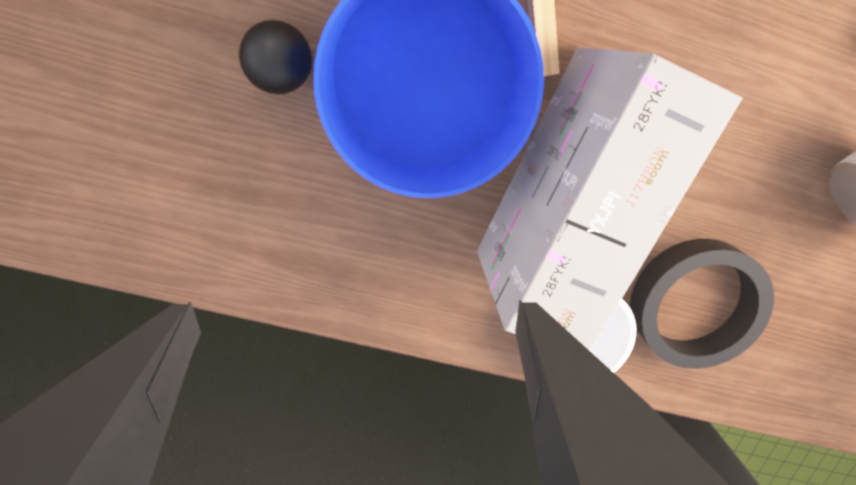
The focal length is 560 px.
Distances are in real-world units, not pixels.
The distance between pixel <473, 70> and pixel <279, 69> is 12.3 cm.
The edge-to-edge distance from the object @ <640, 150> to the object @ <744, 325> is 7.4 cm.
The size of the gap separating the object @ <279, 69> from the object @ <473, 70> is 0.9 cm.
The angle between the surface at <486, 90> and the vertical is 90°.
